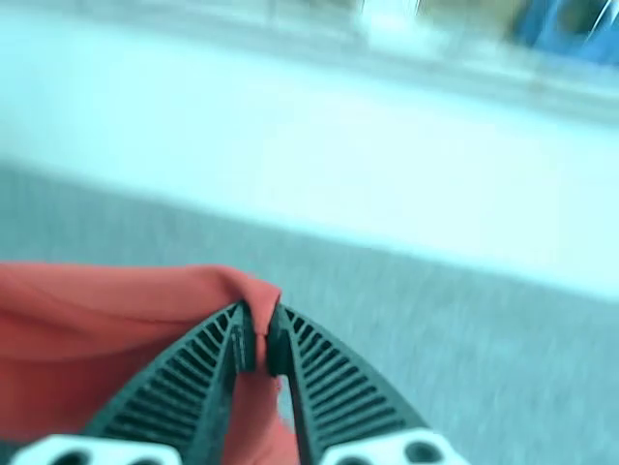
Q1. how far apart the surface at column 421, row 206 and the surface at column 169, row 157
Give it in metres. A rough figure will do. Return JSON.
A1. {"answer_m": 0.36}

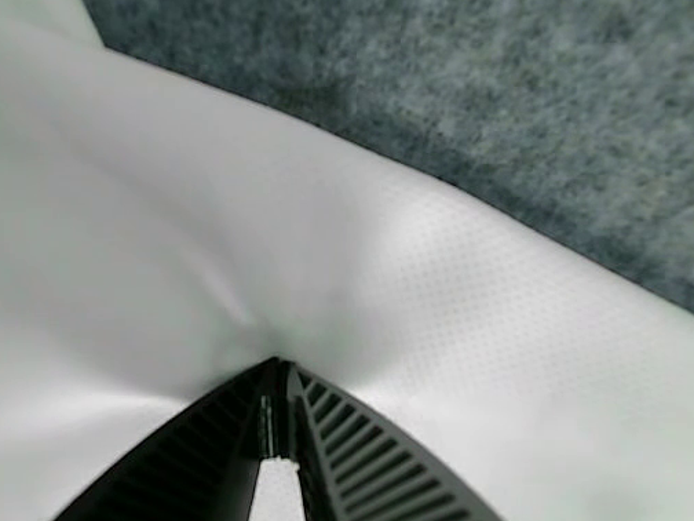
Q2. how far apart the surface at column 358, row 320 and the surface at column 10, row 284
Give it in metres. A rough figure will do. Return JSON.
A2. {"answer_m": 0.07}

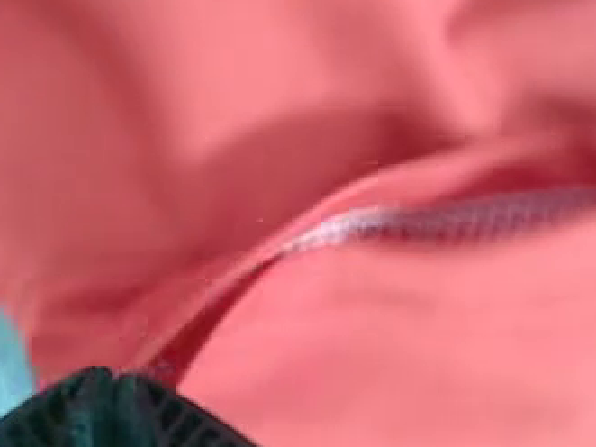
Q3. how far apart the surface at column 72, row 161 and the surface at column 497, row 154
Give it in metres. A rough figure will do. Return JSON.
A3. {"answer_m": 0.08}

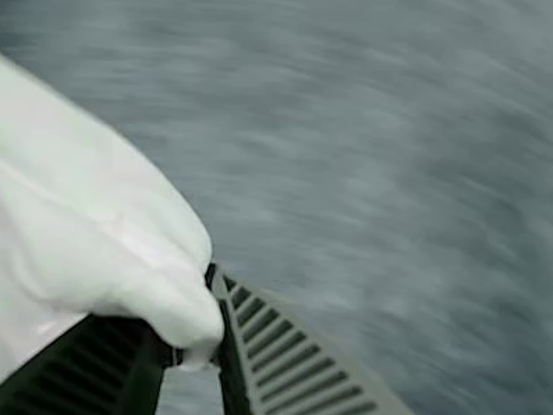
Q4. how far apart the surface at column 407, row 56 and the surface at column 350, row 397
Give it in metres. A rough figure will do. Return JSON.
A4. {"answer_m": 0.11}

